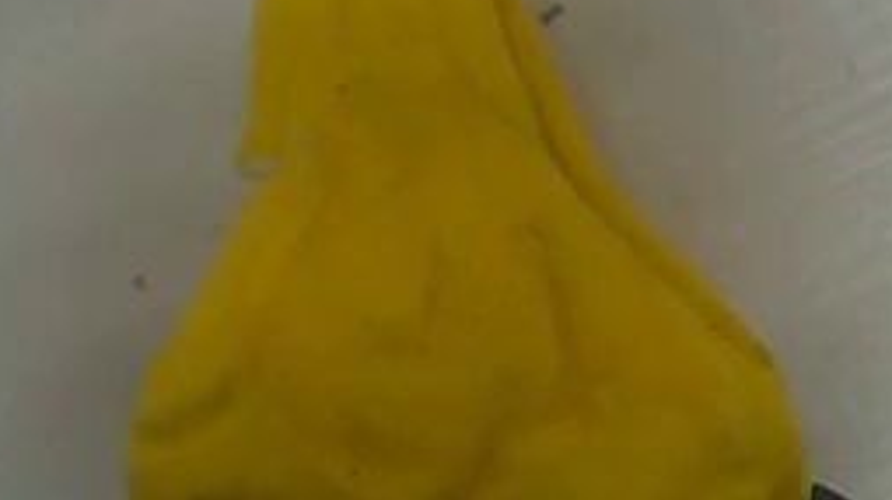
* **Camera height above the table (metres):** 0.160
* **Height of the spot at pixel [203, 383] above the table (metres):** 0.045
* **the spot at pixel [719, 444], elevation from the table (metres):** 0.045
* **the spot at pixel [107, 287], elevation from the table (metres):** 0.000
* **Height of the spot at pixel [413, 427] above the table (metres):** 0.050
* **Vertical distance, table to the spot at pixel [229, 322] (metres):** 0.041
